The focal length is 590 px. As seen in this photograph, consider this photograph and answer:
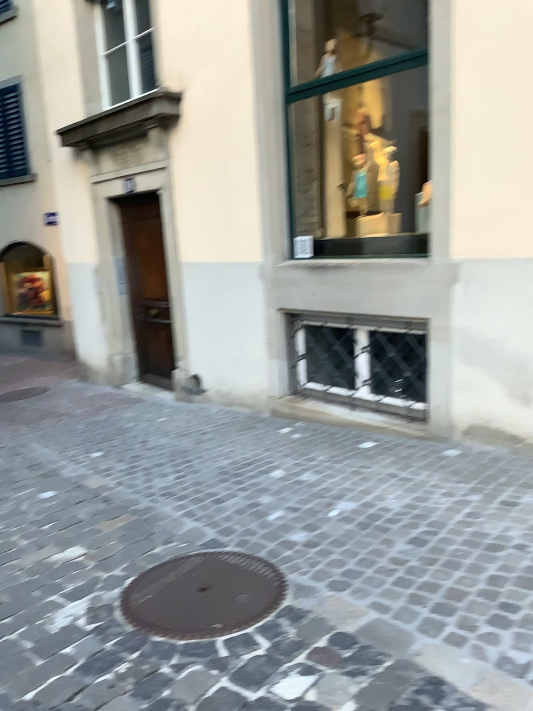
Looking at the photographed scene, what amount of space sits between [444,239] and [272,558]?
2273mm

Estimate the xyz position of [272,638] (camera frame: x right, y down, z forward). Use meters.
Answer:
(0.03, 1.10, 2.23)

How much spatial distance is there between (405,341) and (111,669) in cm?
295

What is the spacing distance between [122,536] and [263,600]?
1060 mm

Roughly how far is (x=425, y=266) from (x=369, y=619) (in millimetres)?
2438

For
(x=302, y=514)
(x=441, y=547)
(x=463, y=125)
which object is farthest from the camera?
(x=463, y=125)

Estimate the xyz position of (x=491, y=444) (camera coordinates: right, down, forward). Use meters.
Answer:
(1.49, 0.64, 3.90)

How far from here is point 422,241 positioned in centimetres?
407

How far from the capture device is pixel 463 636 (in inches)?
84.1

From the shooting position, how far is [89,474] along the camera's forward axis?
14.2 feet

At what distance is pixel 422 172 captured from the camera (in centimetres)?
399

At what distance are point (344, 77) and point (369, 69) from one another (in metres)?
0.21

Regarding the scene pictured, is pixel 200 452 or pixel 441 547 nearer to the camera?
pixel 441 547

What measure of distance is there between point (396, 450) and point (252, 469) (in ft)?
3.36

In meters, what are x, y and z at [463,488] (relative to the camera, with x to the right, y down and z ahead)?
(1.13, 0.80, 3.36)

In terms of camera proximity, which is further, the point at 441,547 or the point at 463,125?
the point at 463,125

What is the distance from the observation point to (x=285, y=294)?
498 cm

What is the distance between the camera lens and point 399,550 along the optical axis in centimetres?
278

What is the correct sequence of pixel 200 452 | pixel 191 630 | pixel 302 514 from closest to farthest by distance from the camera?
pixel 191 630, pixel 302 514, pixel 200 452

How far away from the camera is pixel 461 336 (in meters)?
3.89

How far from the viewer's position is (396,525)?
119 inches

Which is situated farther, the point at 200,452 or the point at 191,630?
the point at 200,452

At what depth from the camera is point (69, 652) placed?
2215mm
